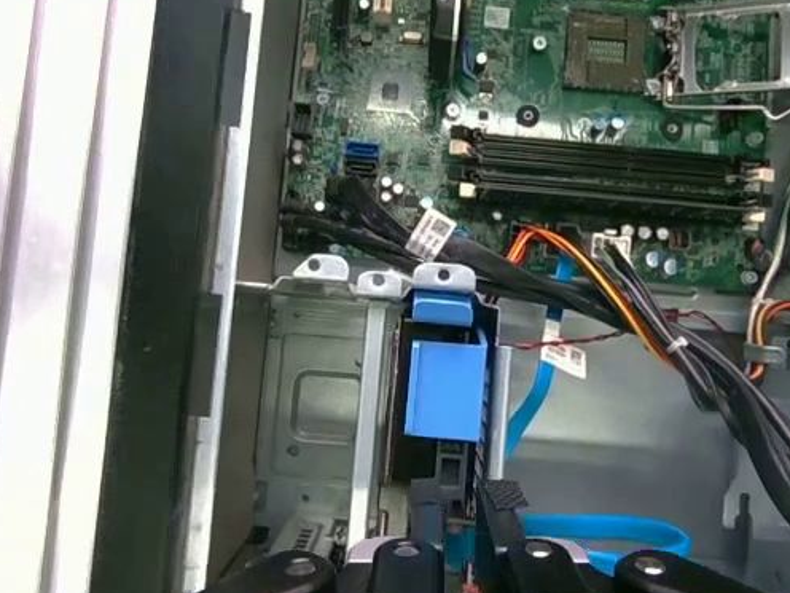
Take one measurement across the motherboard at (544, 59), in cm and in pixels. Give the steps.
Physical size ≈ 23.4 cm
Edges: (301, 32), (771, 86)
Size in the image = √((771 - 301)² + (86 - 32)²) = 473 px
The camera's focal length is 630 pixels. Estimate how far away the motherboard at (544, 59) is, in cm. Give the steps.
Distance = focal length · physical size / size in the image = 630 · 23.4 / 473 = 31.2 cm
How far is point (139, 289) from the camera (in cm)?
15.8
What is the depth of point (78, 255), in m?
0.334
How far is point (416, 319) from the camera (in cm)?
17.2
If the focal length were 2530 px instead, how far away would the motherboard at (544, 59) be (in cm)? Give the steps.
Distance = focal length · physical size / size in the image = 2530 · 23.4 / 473 = 125.2 cm
